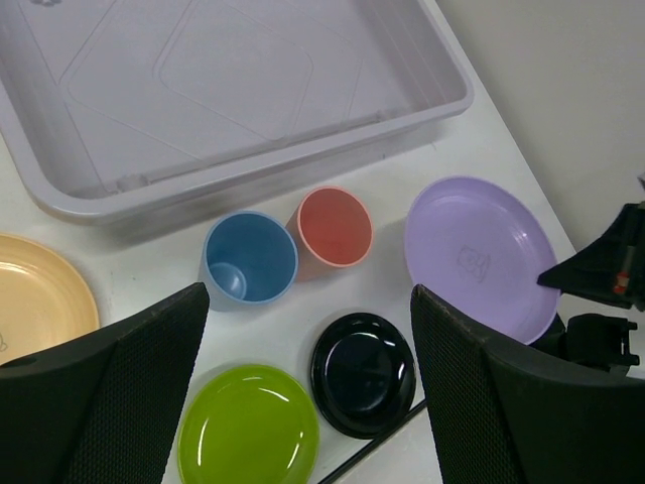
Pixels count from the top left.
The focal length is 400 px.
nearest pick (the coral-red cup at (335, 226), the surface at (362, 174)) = the coral-red cup at (335, 226)
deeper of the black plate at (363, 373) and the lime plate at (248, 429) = the black plate
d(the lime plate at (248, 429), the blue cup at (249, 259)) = 18 centimeters
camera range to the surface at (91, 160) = 44 centimeters
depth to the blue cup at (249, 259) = 44 centimeters
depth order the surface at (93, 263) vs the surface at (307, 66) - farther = the surface at (307, 66)
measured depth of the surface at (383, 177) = 62 centimeters
